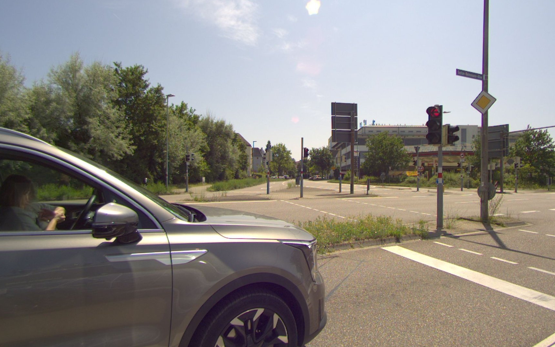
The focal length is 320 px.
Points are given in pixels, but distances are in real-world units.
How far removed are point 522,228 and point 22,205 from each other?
1126 centimetres

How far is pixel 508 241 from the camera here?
7.28 m

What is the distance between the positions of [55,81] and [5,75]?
12.6 ft

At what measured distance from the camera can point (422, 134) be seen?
9.55m

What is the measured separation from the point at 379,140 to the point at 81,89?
46.9 metres

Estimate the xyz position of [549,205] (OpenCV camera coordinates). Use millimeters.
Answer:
(13524, 1546, 15727)

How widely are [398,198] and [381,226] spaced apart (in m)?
12.0

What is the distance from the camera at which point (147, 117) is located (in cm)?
2659

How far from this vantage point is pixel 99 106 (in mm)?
22716

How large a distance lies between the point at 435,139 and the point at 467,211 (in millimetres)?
4652

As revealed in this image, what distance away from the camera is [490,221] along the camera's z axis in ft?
32.9

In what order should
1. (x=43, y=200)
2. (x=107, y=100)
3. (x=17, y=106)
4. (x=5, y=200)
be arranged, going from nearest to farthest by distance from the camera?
(x=5, y=200) → (x=43, y=200) → (x=17, y=106) → (x=107, y=100)

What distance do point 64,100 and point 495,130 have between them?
124 feet

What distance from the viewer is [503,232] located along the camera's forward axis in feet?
27.4

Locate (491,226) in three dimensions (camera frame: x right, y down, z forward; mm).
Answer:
(6337, 1498, 9389)

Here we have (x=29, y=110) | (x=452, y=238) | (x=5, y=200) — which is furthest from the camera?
(x=29, y=110)

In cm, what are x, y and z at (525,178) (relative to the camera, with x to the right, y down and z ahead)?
(3781, 75, 4813)

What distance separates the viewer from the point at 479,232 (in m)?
8.27

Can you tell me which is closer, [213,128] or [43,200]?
[43,200]

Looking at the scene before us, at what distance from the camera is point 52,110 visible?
2023cm

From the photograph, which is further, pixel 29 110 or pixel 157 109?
pixel 157 109

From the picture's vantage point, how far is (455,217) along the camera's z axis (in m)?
10.8

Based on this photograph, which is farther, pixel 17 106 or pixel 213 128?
pixel 213 128
